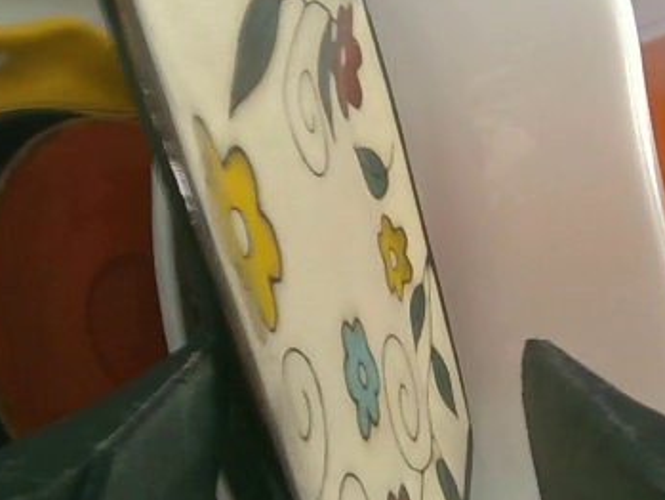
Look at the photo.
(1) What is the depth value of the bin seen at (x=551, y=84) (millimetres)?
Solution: About 311 millimetres.
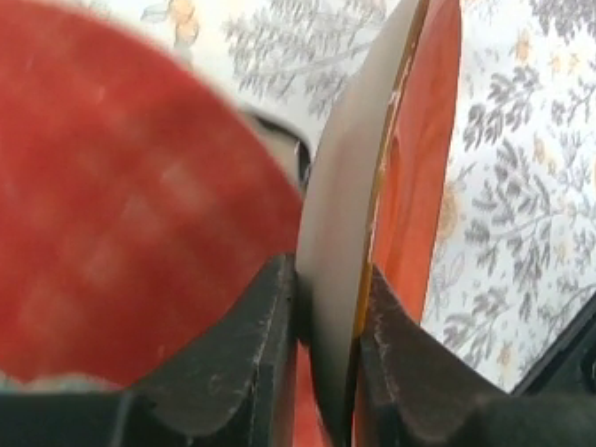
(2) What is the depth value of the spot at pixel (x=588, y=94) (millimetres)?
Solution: About 486 millimetres.
